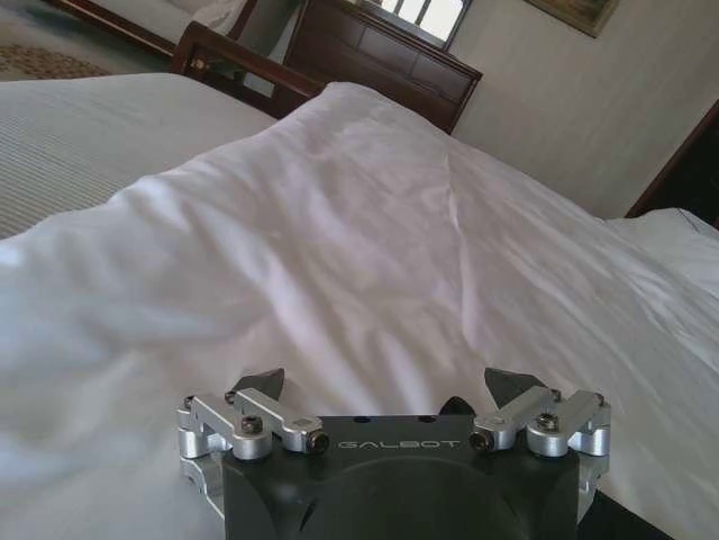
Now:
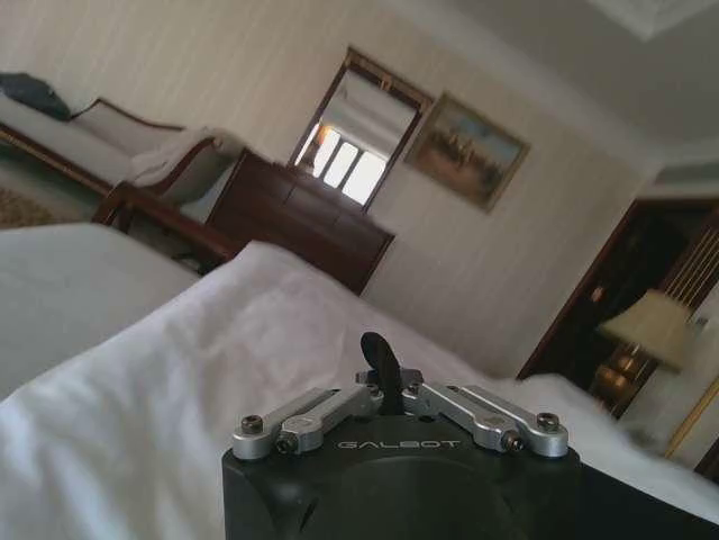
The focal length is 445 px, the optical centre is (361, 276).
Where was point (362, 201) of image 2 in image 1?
[443, 37]
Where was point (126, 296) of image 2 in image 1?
[219, 136]
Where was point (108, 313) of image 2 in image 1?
[206, 150]
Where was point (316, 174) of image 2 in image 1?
[390, 9]
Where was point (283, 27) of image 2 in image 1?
out of view
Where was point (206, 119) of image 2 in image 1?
out of view
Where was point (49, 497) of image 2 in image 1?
[204, 248]
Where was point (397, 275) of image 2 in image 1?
[484, 122]
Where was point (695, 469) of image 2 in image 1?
out of view
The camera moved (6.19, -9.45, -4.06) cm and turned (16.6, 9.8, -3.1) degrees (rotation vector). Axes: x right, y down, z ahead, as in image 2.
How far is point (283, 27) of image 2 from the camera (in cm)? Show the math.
Match in image 1: out of view, so can't triangulate
Estimated depth: about 320.5 cm
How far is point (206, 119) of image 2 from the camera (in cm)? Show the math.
Match in image 1: out of view, so can't triangulate
Estimated depth: about 328.3 cm
